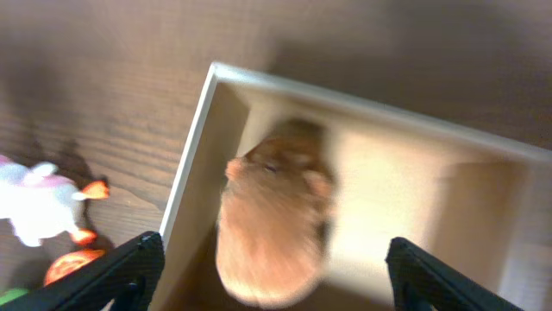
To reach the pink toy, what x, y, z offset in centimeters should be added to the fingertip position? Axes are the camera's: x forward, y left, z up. 14.3, 19.7, -0.3
